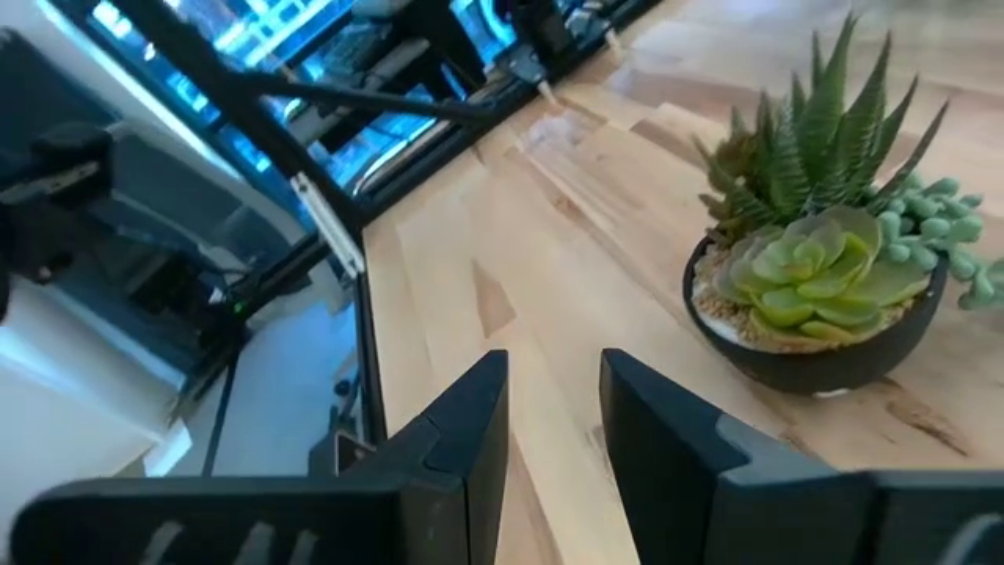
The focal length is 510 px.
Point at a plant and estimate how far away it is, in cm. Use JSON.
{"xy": [813, 281], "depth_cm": 19.7}
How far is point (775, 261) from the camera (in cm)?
20.6
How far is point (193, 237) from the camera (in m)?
1.61
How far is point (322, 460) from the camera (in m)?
0.32
